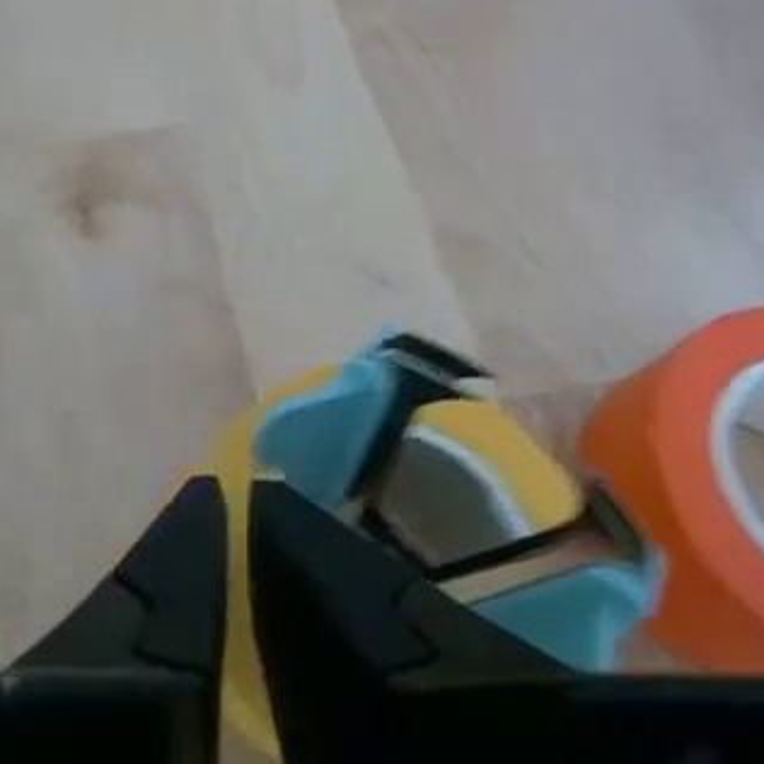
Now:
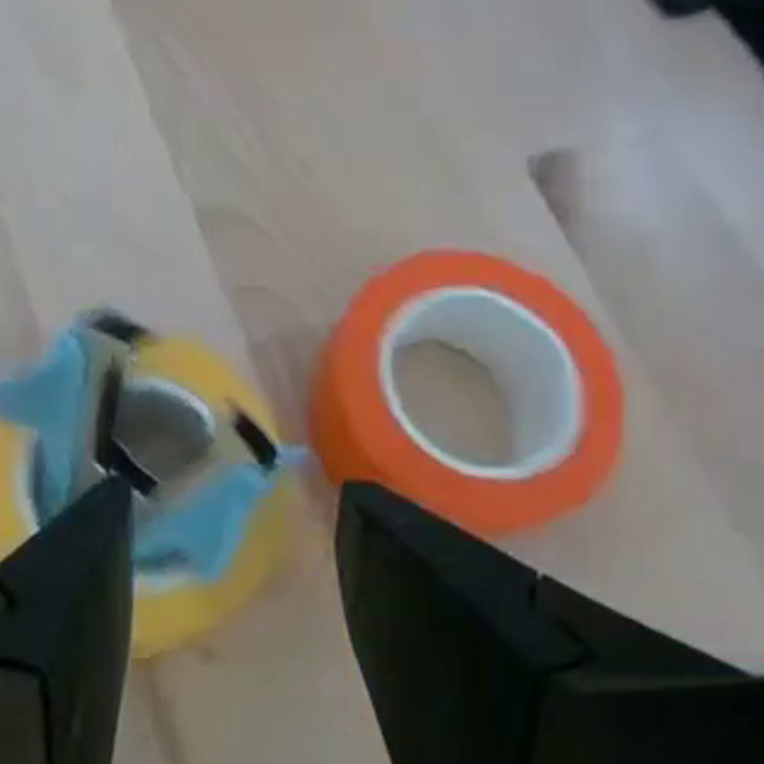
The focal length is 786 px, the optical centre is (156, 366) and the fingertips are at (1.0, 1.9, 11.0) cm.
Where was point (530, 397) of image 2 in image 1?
out of view
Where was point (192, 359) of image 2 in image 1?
[476, 410]
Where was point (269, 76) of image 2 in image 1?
[517, 89]
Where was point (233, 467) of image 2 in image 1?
[586, 567]
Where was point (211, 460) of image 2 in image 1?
[530, 549]
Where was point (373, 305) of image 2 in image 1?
[698, 366]
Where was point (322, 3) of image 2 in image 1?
[577, 16]
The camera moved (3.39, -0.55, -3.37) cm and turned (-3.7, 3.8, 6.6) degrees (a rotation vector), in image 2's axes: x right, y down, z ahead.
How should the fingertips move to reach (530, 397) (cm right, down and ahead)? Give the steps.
In image 1: out of view, so can't triangulate
Depth ≈ 17.8 cm
Right of the camera = (x - centre x) * depth / focal length = (530 - 156) * 17.8 / 786 = 8.5 cm
Down from the camera = (y - centre y) * depth / focal length = (397 - 366) * 17.8 / 786 = 0.7 cm
From the fingertips = (right, down, depth) - fingertips = (8.5, 0.7, 17.8) - (1.0, 1.9, 11.0) = (7.5, -1.2, 6.8) cm
Between the fingers? no
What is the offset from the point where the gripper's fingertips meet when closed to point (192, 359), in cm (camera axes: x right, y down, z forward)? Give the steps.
In image 1: (476, 410)
Lens distortion: small
With the camera's turn undone = (476, 410) rotated by (3.7, -3.8, -6.6) degrees = (417, 326)
Shift in x = 417 - 192 = 225 px
Pixels from centre = 417 - 156 = 261 px
Depth = (focal length * move right - pixels from centre * move ahead) / shift = (786 * 3.39 - 261 * (-3.37)) / 225 = (2664.54 - (-879.57)) / 225 = 3544.11 / 225 = 15.8 cm
Right of the camera = (x - centre x) * depth / focal length = (192 - 156) * 15.8 / 786 = 0.7 cm
Down from the camera = (y - centre y) * depth / focal length = (359 - 366) * 15.8 / 786 = -0.1 cm
From the fingertips = (right, down, depth) - fingertips = (0.7, -0.1, 15.8) - (1.0, 1.9, 11.0) = (-0.3, -2.0, 4.8) cm
Between the fingers? no
